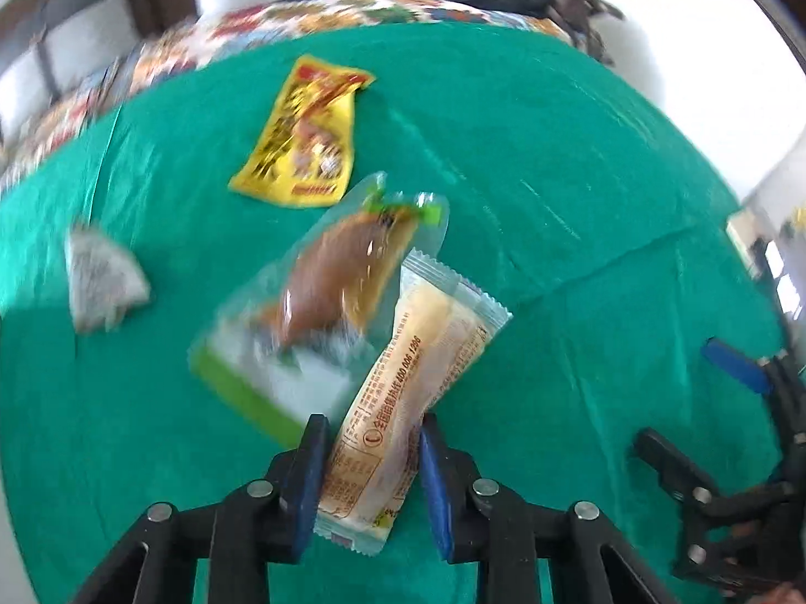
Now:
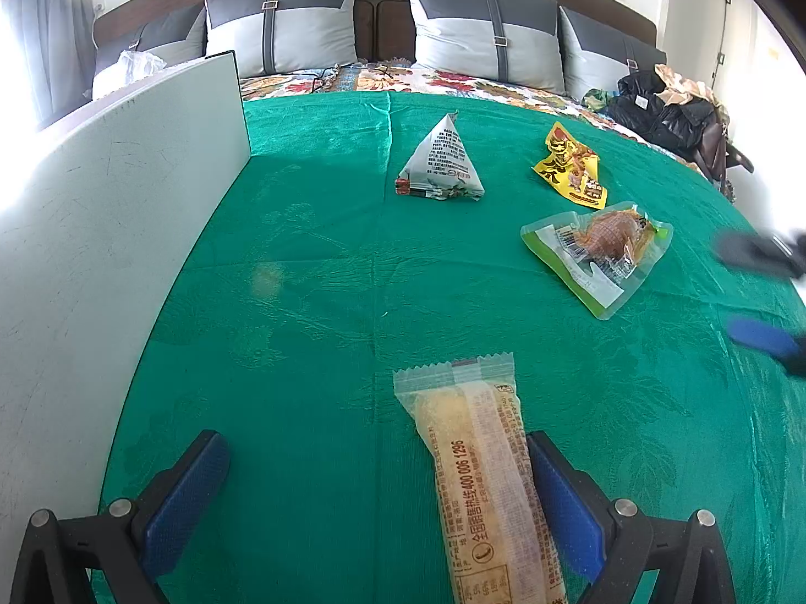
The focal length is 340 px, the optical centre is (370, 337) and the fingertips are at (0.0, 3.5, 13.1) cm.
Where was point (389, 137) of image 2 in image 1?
[91, 214]
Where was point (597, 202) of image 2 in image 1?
[332, 188]
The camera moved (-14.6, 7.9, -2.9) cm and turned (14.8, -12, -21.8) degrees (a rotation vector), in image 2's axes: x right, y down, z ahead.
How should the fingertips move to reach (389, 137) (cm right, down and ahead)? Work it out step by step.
Match in image 1: (91, 214)
Lens distortion: too large to triangulate
Depth: about 26.5 cm
Right of the camera: about 1.7 cm
Down from the camera: about -17.8 cm
From the fingertips = (right, down, depth) - fingertips = (1.7, -17.8, 26.5) - (0.0, 3.5, 13.1) = (1.7, -21.3, 13.4) cm
Would closing now pinch that exact spot? no
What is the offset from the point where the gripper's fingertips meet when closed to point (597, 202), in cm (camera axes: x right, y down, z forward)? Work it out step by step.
Match in image 1: (332, 188)
Lens distortion: too large to triangulate
Depth: about 21.1 cm
Right of the camera: about 18.1 cm
Down from the camera: about -10.8 cm
From the fingertips = (right, down, depth) - fingertips = (18.1, -10.8, 21.1) - (0.0, 3.5, 13.1) = (18.1, -14.3, 8.0) cm
Would closing now pinch that exact spot? no
